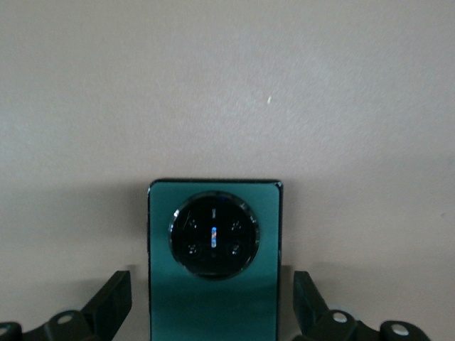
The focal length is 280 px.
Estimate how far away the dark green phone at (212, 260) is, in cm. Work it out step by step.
Actual span: about 6.8 cm
Edge pixels: (149, 260), (279, 260)
Span in the image = 279 - 149 = 130 px
Distance from the camera = focal length * actual span / span in the image = 280 * 6.8 / 130 = 14.6 cm
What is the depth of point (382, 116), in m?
0.152
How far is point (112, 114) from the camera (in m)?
0.150
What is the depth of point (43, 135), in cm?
15.1
